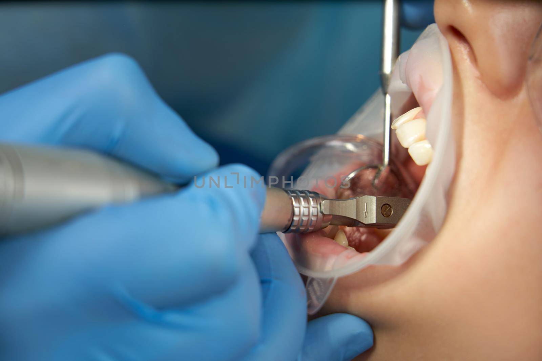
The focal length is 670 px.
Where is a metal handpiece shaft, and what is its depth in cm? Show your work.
Position in the image: (327, 211)
Endpoints: (262, 212), (405, 210)
Span in the image = √((405 − 262)² + (212 − 210)²) = 143 px
Physical span ≈ 4.8 cm
Distance from the camera = focal length × physical span ÷ span in the image = 670 × 4.8 ÷ 143 = 22.5 cm
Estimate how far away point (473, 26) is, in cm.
22.1
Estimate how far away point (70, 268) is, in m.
0.183
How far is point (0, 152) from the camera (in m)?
0.174
